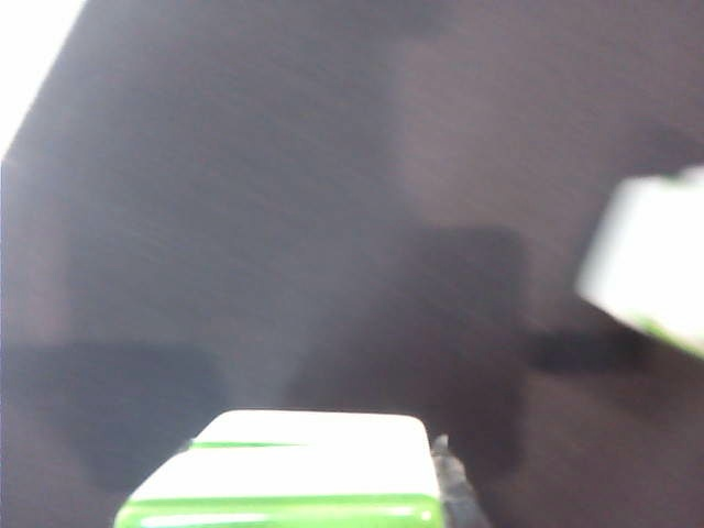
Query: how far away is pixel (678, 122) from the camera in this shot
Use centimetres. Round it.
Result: About 13 centimetres.
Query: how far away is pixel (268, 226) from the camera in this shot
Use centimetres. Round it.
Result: About 12 centimetres.
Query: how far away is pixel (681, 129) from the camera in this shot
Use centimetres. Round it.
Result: About 13 centimetres.
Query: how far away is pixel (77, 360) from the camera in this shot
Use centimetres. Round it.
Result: About 13 centimetres.
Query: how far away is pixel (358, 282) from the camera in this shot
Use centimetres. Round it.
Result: About 13 centimetres.
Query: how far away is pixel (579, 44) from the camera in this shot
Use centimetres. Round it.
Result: About 12 centimetres.
